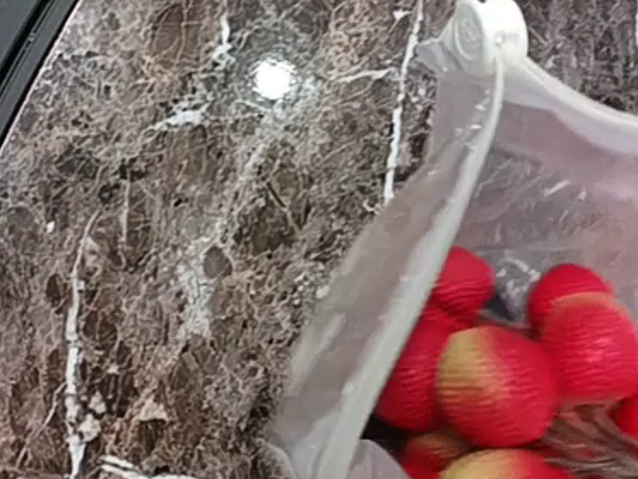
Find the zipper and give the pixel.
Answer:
[426, 272]

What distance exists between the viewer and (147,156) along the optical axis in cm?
29.2

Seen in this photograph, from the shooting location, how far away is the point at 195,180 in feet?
0.989

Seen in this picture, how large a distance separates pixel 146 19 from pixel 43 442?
22.9cm

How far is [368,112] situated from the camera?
34.0 centimetres

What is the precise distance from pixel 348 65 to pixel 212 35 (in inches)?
3.24

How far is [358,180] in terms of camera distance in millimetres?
336

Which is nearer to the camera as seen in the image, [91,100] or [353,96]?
[91,100]

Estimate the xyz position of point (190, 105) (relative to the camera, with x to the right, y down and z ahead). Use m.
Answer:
(-0.068, -0.071, 0.301)

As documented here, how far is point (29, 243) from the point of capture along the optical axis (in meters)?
0.269

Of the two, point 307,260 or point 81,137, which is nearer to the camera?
point 81,137

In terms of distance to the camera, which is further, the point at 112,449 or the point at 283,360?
the point at 283,360

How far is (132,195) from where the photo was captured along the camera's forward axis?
0.947 ft

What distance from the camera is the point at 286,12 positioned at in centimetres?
32.3

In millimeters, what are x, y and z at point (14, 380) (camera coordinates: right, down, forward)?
(-153, 72, 262)

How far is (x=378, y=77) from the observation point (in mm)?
344

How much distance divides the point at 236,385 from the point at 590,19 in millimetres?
388

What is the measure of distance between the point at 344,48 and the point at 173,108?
0.358ft

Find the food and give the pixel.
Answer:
(500, 387)
